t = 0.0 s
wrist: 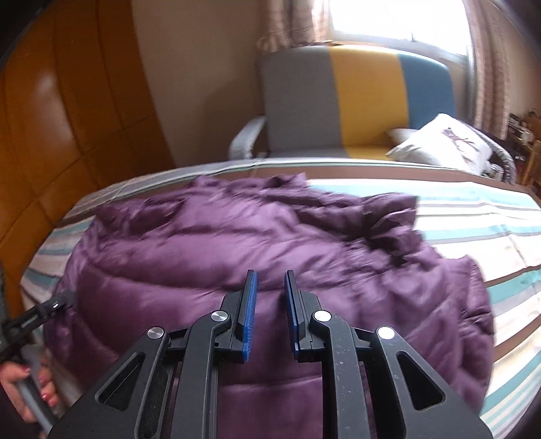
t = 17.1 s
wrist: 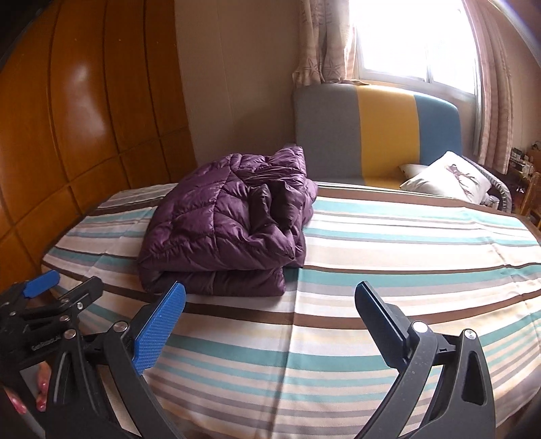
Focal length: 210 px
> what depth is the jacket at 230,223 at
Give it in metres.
0.216 m from the camera.
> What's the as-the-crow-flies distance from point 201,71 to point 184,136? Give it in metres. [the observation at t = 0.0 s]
Estimated: 0.538 m.
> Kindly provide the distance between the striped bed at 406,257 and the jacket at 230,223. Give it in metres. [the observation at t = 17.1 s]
Best guess: 0.251 m.
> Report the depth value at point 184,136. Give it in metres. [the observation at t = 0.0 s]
Depth: 1.427 m.
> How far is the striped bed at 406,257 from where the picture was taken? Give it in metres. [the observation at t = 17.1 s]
That's 0.259 m.
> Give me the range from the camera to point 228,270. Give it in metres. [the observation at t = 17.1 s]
I'd estimate 0.231 m.
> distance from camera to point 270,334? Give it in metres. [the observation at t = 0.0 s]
It's roughly 0.099 m from the lens.
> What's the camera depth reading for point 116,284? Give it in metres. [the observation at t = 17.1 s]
About 0.264 m from the camera.
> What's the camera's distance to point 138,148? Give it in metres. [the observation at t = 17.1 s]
The depth is 1.097 m.
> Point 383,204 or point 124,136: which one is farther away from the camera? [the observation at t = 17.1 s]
Point 124,136 is more distant.
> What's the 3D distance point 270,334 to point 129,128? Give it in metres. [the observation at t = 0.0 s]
My estimate is 1.578 m.
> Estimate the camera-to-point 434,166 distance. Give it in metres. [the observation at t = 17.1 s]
Close to 0.693 m.
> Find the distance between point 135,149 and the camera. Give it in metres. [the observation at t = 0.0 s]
Estimated at 1.187 m.
